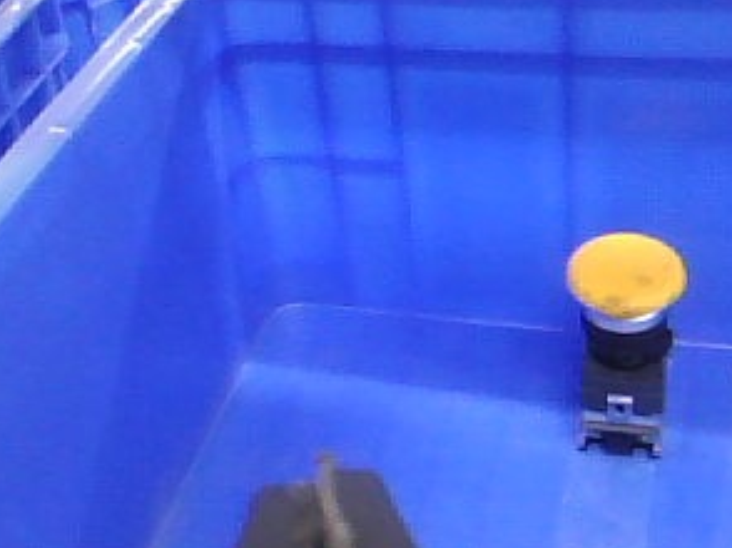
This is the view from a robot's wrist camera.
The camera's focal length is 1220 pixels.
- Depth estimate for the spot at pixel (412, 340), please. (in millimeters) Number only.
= 515
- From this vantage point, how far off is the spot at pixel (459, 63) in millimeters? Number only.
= 442
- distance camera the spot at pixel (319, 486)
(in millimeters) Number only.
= 110
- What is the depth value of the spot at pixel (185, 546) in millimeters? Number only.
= 445
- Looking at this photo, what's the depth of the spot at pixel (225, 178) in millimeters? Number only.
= 480
